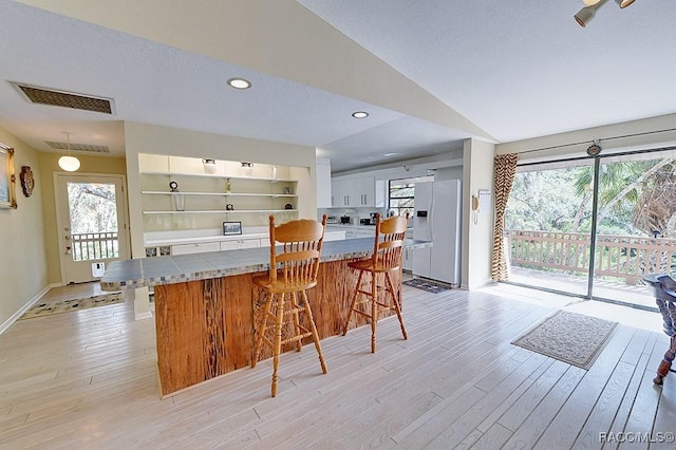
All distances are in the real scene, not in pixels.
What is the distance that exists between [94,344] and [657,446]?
167 inches

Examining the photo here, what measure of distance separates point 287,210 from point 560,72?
3887 millimetres

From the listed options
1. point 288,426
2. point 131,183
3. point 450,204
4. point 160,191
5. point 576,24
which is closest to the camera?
point 288,426

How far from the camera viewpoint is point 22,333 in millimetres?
2951

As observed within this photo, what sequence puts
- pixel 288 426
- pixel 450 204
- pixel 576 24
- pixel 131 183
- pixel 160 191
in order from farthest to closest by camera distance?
pixel 450 204 > pixel 160 191 > pixel 131 183 > pixel 576 24 > pixel 288 426

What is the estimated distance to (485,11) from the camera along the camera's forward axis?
2.00 m

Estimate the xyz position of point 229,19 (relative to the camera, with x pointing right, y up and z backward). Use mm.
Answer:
(-738, 1400, -1916)

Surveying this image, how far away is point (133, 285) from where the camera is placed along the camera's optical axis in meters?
1.58

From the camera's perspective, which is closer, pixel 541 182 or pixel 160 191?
pixel 160 191

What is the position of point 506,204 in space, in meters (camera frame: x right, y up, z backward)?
(2.74, 0.33, -4.57)

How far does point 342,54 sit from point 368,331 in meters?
2.68

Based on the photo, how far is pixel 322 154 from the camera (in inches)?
215

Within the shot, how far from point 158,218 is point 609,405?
16.6 ft

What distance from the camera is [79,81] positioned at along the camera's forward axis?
213 centimetres

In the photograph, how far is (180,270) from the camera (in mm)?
1807

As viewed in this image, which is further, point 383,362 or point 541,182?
point 541,182

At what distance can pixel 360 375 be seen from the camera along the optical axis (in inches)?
85.7

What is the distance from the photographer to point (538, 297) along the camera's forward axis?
4.05 meters

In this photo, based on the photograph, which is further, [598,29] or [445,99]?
[445,99]

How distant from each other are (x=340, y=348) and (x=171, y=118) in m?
2.95

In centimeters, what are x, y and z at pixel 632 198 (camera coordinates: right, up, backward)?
(446, 41, -427)

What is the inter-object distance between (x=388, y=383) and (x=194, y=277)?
156cm

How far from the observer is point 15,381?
211cm
